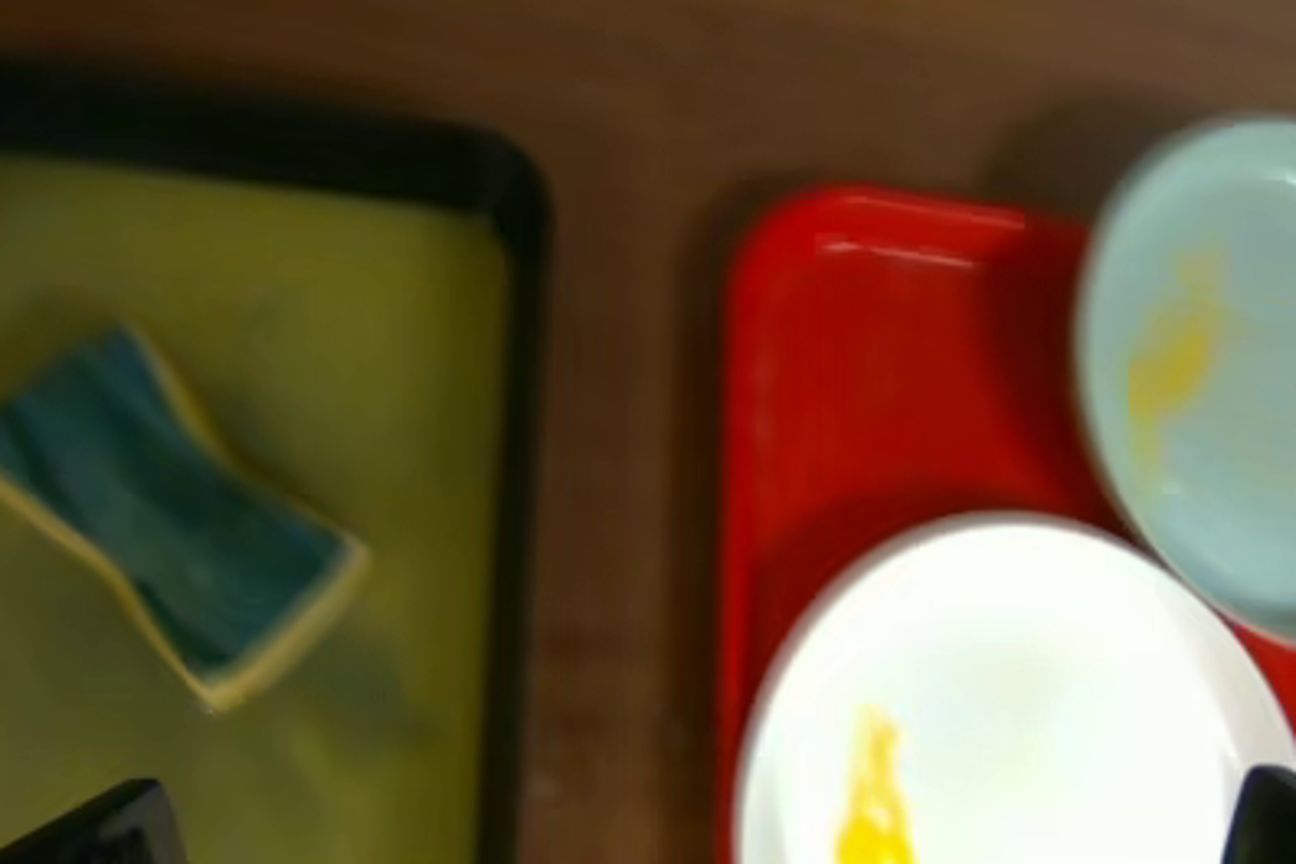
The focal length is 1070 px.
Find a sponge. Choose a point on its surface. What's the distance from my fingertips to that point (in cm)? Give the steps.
Where the fingertips would meet: at (703, 832), depth ≈ 9.5 cm
Sponge: at (96, 453), depth ≈ 26.1 cm
Ahead = object depth − fingertip depth = 26.1 − 9.5 = 16.6 cm
Right of the fingertips ≈ -15.2 cm
Down from the fingertips ≈ -3.5 cm
Straight-line distance = √(ahead² + right² + down²) = √(16.6² + (-15.2)² + (-3.5)²) = 22.8 cm
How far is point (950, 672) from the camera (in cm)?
33.3
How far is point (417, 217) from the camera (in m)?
0.33
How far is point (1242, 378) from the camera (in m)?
0.38
